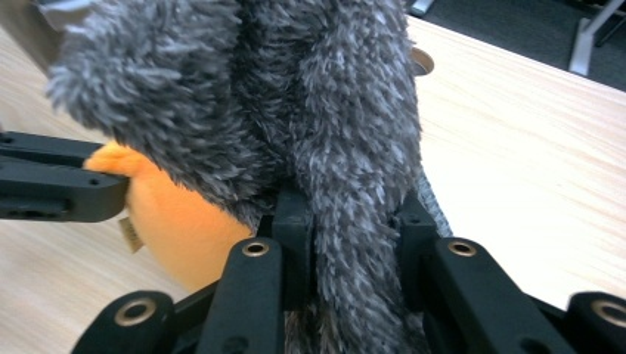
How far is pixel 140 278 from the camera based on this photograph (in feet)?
0.673

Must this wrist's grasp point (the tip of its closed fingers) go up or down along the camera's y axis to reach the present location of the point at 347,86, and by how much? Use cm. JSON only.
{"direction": "up", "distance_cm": 2.8}

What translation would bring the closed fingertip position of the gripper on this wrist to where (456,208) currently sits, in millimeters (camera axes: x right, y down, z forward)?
(106, 19, 142)

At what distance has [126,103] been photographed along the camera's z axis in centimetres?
6.8

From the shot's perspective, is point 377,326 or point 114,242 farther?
point 114,242

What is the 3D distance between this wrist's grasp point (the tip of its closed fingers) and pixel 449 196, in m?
0.179

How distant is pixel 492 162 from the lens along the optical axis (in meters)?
0.282

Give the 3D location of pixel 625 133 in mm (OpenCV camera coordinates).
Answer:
(310, -43, 317)

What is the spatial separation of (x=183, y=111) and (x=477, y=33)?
70.91 inches

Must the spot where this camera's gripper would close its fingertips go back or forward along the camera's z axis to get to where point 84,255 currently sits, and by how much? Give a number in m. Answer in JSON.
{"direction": "forward", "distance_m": 0.097}

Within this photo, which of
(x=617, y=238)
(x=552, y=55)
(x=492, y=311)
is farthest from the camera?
(x=552, y=55)

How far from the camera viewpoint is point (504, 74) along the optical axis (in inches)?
13.76

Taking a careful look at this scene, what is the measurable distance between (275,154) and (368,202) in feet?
0.102

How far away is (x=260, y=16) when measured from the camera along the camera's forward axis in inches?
2.95

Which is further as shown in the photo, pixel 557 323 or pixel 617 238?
pixel 617 238

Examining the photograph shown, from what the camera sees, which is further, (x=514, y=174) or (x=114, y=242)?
(x=514, y=174)

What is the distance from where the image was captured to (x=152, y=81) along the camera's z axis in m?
0.069

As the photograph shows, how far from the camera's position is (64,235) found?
8.46 inches

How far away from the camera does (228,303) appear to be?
0.178 ft

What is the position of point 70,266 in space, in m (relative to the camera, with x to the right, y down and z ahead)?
(-0.156, 0.058, 0.205)

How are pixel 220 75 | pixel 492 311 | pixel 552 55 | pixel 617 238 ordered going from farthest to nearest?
pixel 552 55 → pixel 617 238 → pixel 220 75 → pixel 492 311

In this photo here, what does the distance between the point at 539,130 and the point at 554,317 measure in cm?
31.1

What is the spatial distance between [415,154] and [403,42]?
0.028 meters

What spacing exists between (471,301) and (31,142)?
147 mm

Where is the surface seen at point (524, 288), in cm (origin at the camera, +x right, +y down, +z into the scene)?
(15.0, 7.9, 22.5)

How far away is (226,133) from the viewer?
0.080 m

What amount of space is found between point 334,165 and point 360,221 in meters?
0.015
